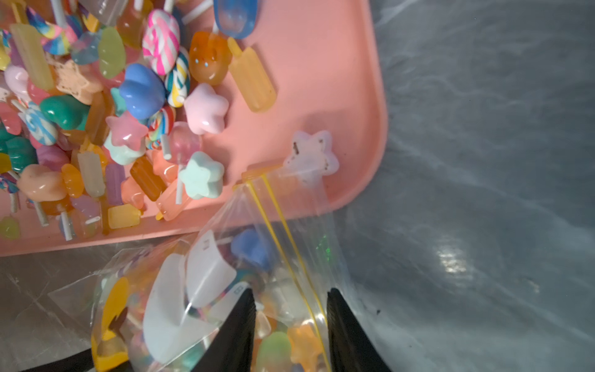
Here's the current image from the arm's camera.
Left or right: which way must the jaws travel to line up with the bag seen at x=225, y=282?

Easy: left.

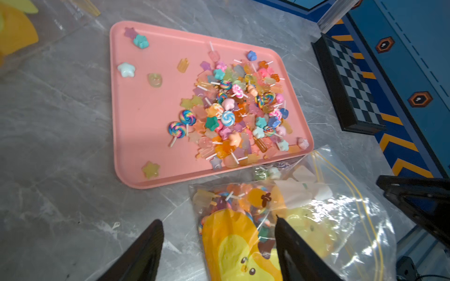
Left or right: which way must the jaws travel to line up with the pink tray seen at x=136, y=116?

Easy: left.

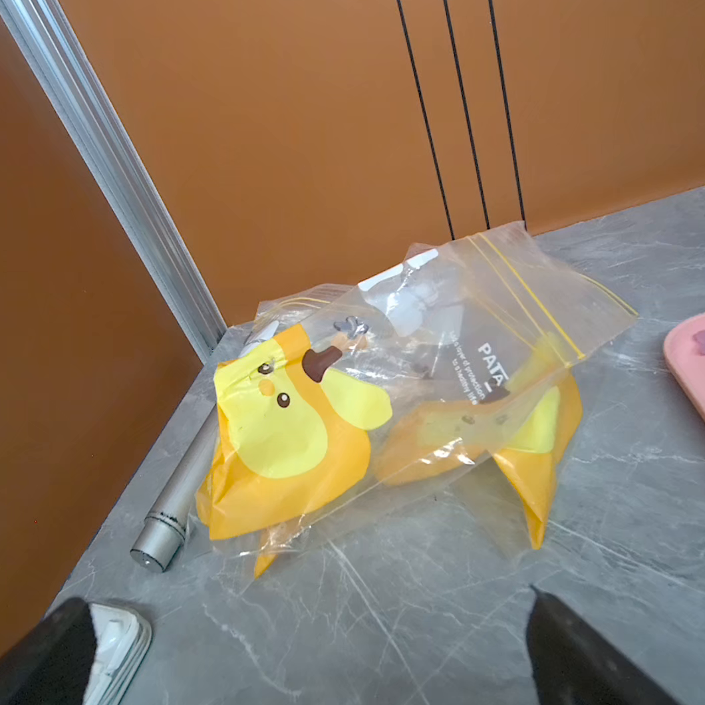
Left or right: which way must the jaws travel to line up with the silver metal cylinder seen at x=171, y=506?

Easy: left.

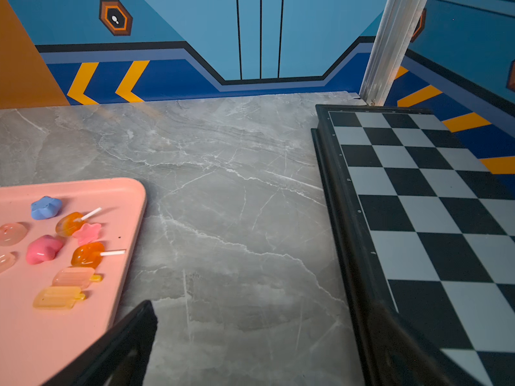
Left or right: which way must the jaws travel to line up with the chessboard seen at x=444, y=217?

Easy: right.

